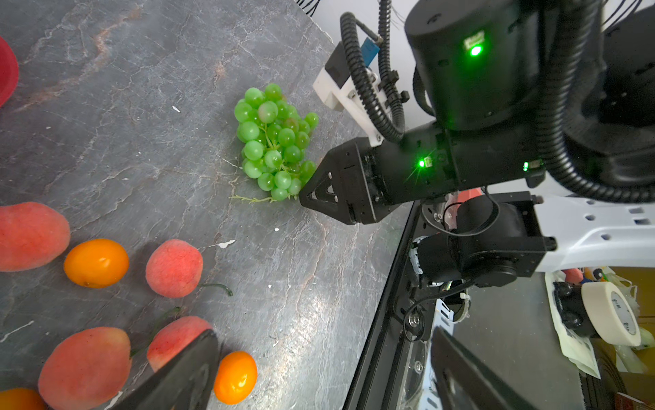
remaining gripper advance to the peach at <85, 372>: 16 millimetres
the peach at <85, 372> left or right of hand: left
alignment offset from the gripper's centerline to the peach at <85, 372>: left by 138 millimetres / down by 51 millimetres
